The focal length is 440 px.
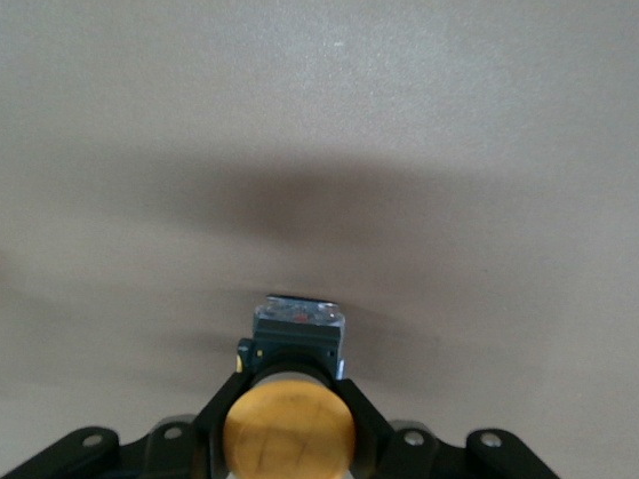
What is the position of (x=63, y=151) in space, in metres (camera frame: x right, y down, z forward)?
(-0.109, -0.038, 0.188)

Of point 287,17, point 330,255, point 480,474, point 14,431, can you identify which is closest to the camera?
point 480,474

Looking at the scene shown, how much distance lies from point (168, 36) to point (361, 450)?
0.17 m

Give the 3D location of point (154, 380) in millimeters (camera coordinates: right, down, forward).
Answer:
(-79, 67, 212)

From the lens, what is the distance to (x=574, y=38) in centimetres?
16.8

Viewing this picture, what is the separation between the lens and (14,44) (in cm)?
17.9

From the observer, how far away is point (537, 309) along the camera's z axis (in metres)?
0.19

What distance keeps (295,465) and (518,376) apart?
130 millimetres

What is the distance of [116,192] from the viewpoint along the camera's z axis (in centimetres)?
19.1

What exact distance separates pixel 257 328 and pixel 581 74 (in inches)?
6.23

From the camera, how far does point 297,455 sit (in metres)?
0.12

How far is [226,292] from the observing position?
0.655ft

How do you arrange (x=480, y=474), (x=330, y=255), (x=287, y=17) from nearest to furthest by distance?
(x=480, y=474)
(x=287, y=17)
(x=330, y=255)

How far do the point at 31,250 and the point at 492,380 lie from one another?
8.61 inches

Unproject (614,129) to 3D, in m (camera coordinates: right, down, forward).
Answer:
(0.119, -0.044, 0.175)

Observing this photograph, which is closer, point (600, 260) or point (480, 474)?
point (480, 474)

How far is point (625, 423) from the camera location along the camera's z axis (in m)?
0.21

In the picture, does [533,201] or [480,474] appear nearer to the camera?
[480,474]

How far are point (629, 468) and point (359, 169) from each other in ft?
0.64

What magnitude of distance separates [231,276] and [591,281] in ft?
0.52

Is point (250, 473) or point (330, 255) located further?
point (330, 255)

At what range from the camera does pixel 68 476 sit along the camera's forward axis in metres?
0.10

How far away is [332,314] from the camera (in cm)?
18.5
